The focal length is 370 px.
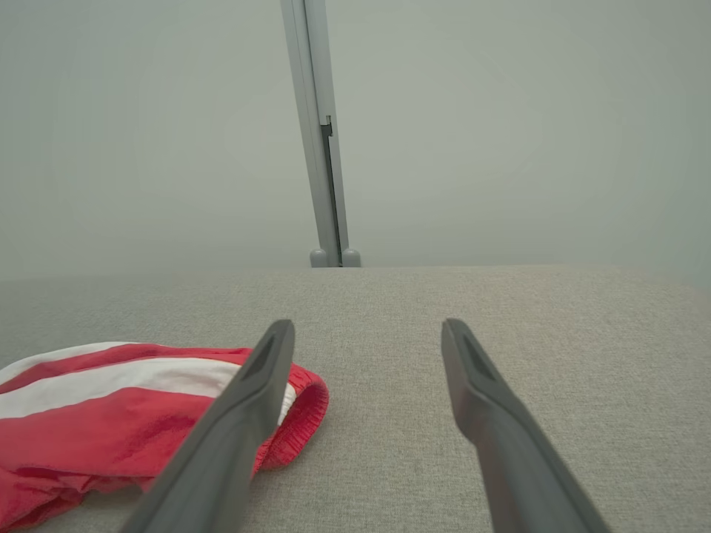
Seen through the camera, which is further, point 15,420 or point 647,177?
point 647,177

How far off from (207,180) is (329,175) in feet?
0.823

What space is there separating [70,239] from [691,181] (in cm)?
130.5

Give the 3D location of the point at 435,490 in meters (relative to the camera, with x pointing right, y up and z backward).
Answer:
(0.048, -0.133, -0.206)

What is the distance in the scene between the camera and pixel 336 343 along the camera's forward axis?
12.85 inches

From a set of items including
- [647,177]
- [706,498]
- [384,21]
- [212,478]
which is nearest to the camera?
[212,478]

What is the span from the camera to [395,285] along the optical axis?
419 mm

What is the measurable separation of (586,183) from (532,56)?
0.243m

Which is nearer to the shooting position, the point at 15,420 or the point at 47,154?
the point at 15,420

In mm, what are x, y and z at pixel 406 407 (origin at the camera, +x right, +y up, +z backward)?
(37, -103, -258)

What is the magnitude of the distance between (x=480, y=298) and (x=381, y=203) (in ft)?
1.320

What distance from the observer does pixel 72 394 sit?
9.13 inches

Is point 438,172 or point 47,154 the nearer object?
point 438,172

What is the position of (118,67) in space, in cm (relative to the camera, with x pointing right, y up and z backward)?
(-42.4, 35.5, -67.6)

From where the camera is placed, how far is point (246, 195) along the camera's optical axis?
77.0 cm

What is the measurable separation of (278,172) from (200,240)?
252 mm

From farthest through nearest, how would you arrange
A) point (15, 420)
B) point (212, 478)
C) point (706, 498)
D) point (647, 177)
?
point (647, 177) > point (15, 420) > point (706, 498) > point (212, 478)

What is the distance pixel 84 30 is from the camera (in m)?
0.652

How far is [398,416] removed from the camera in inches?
9.92

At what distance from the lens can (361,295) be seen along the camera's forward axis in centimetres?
40.3

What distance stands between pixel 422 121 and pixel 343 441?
1.886 ft

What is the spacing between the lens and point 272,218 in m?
0.792

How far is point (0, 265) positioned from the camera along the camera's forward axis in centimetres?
94.2
